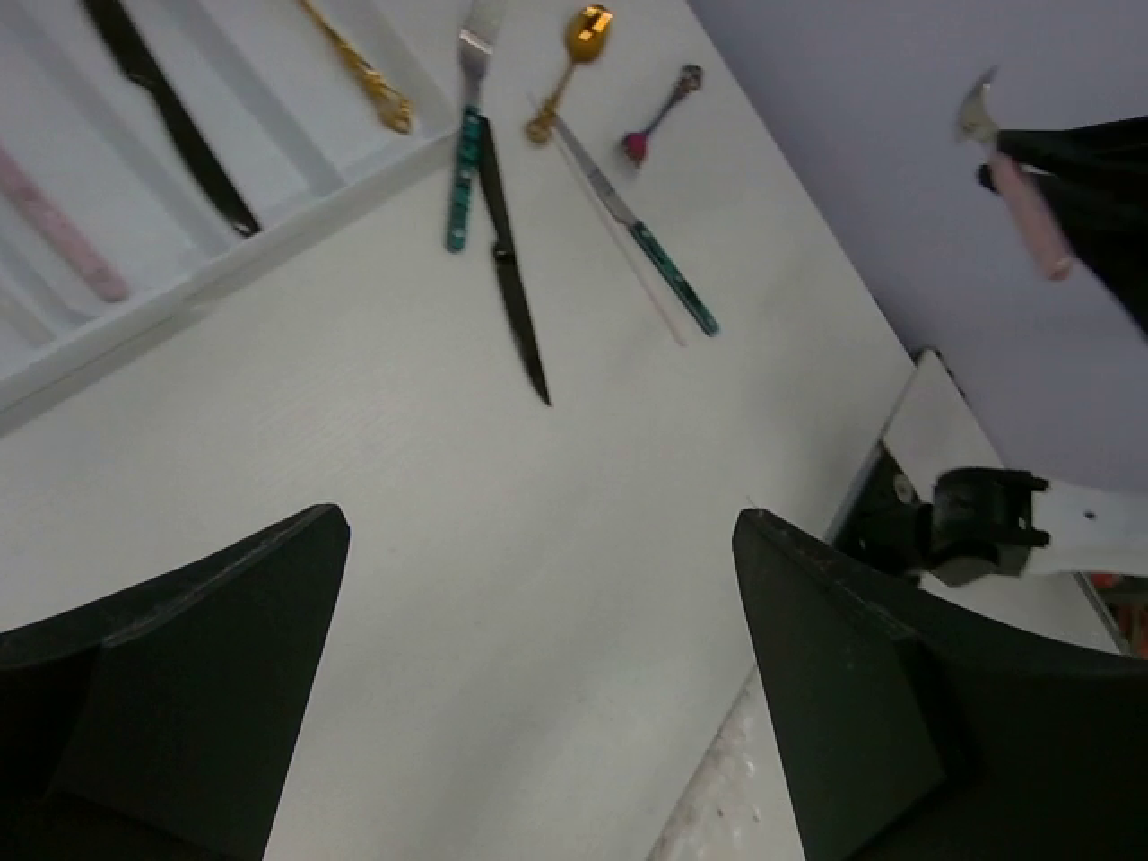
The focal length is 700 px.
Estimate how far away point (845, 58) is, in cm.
68.7
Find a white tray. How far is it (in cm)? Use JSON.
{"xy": [296, 135], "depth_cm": 41.8}
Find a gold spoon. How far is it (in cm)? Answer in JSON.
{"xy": [587, 31], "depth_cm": 57.2}
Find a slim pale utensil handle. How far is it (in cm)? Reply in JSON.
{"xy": [1046, 243], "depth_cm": 30.8}
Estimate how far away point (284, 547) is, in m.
0.119
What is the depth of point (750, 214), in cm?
67.2
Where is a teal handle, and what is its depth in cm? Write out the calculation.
Pixel: (639, 232)
Opposite edges: (635, 225), (716, 334)
Apparent size = √((716 − 635)² + (334 − 225)²) = 136 px
True size ≈ 11.4 cm
Distance = focal length × true size ÷ apparent size = 700 × 11.4 ÷ 136 = 58.7 cm
